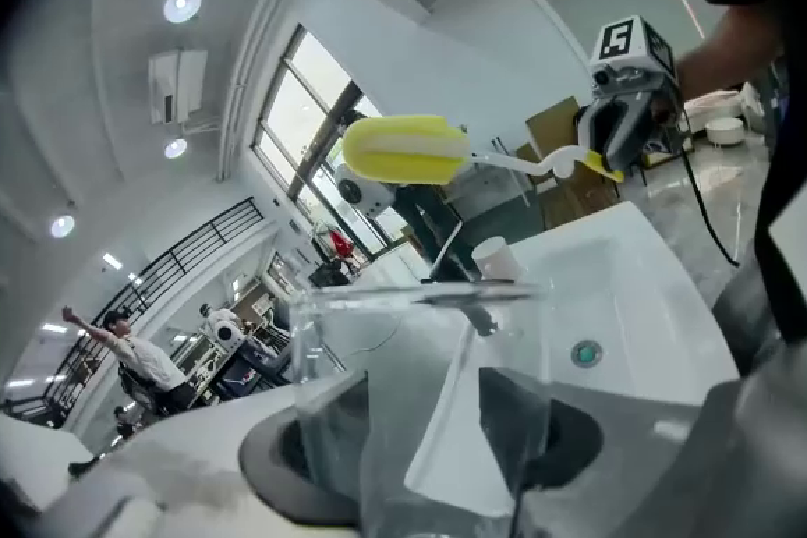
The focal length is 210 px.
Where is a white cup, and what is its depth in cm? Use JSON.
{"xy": [492, 254], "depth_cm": 42.0}
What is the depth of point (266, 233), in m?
4.787
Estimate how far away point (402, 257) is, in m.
3.315
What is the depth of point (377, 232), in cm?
413.4
